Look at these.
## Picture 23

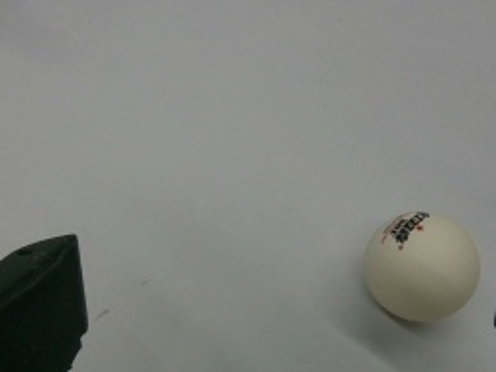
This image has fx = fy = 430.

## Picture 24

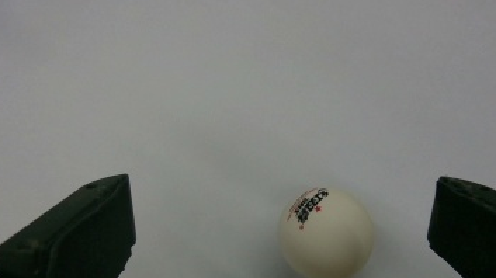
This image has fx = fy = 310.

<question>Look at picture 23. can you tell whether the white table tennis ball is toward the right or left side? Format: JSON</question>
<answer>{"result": "right"}</answer>
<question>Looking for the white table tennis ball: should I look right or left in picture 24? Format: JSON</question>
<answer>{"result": "right"}</answer>
